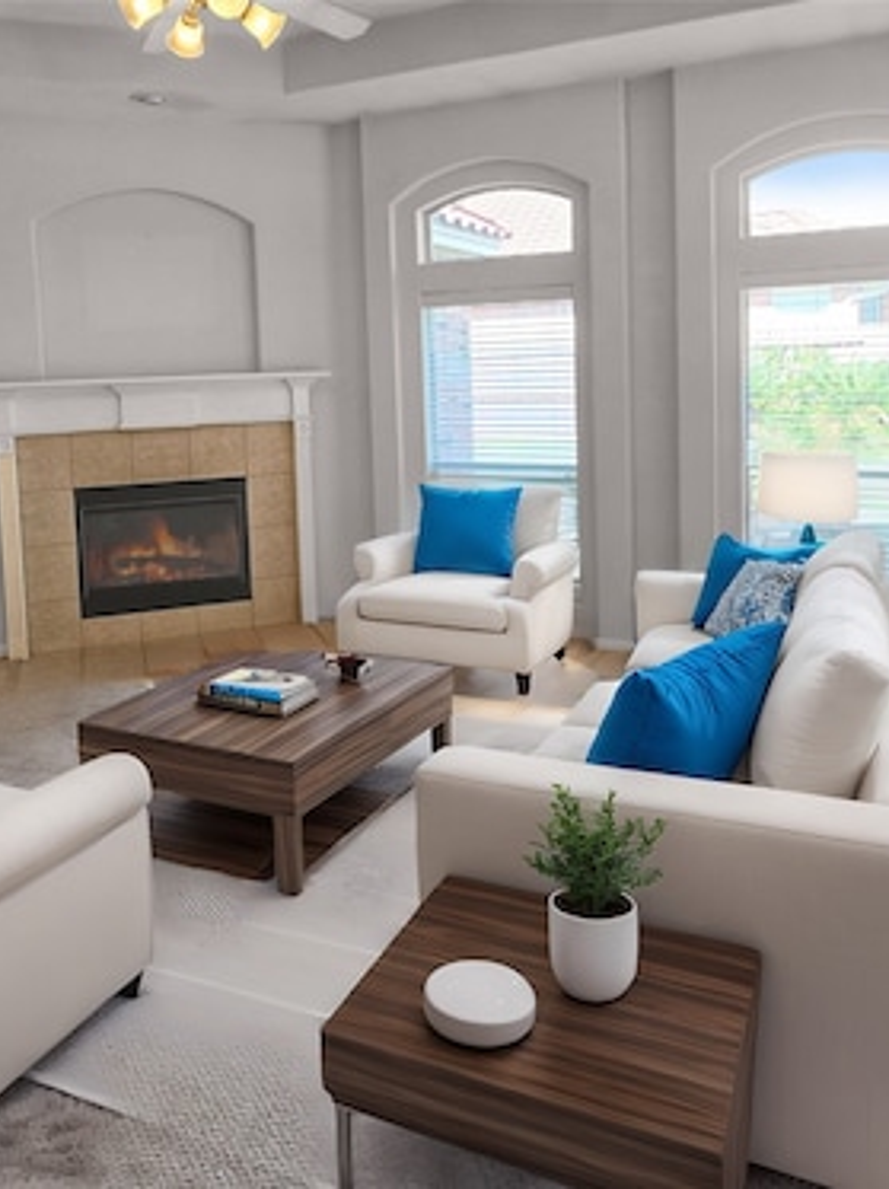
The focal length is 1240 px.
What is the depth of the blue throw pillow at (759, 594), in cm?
423.4
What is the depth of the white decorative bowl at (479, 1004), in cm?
197.3
